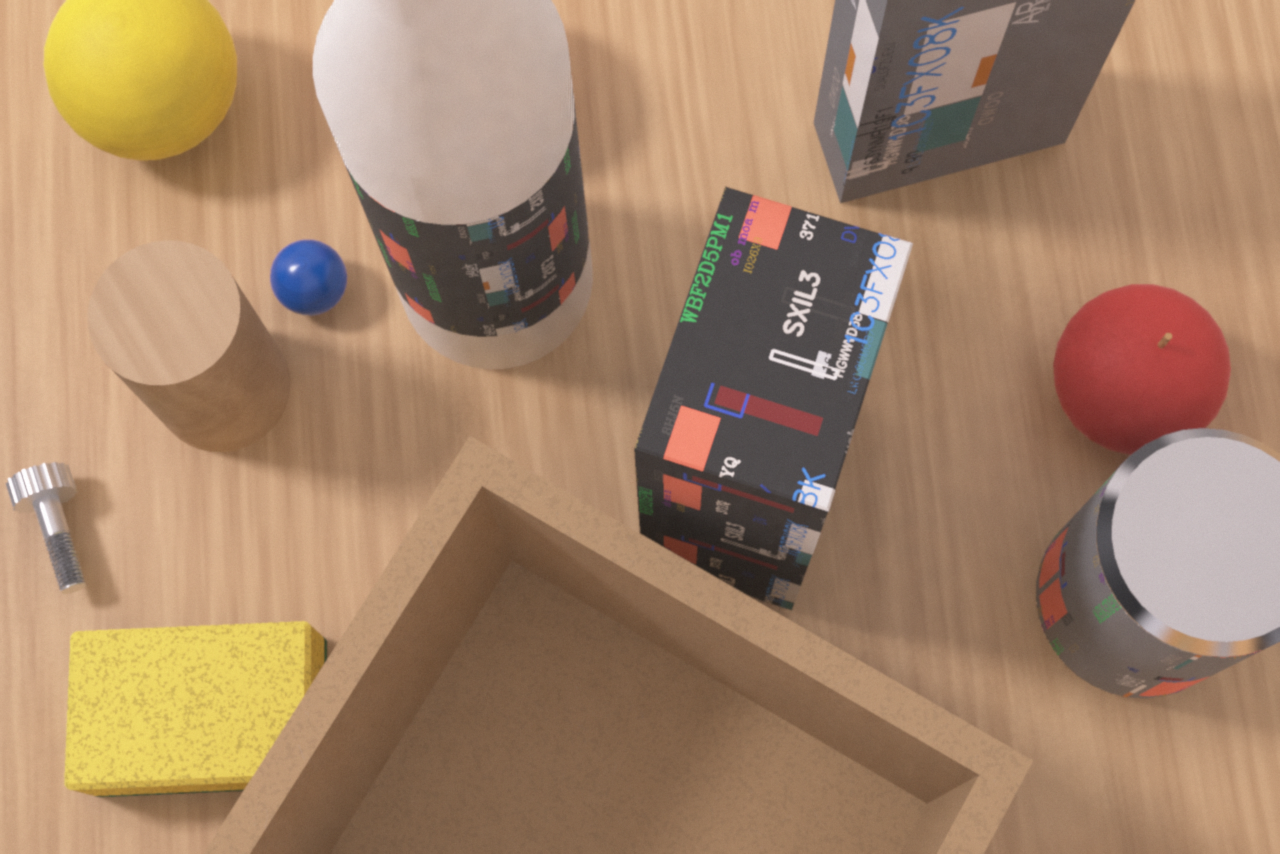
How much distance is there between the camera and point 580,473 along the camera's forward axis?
0.71m

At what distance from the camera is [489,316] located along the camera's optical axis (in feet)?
2.17

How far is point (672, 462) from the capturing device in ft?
1.78

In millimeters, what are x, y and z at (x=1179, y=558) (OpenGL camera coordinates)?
(170, -41, -587)

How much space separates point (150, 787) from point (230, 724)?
1.40 inches

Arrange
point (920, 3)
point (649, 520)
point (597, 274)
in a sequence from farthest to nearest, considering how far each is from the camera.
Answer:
point (597, 274), point (649, 520), point (920, 3)

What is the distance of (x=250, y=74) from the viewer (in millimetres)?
758

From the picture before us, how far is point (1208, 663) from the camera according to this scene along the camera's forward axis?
1.956 ft

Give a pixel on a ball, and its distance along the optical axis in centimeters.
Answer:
(141,73), 68.6 centimeters

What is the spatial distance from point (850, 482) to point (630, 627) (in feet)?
0.33

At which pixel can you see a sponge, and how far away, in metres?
(182,704), 0.653 metres

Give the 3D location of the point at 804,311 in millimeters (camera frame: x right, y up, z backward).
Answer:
(49, 34, -552)

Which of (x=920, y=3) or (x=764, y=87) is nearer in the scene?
(x=920, y=3)

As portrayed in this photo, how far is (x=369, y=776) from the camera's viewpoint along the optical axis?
0.66m

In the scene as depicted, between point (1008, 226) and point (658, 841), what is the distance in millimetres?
274

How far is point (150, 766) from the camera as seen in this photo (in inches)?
25.49

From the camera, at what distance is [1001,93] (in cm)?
67.6

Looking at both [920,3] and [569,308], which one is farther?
[569,308]

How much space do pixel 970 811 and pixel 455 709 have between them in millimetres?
210
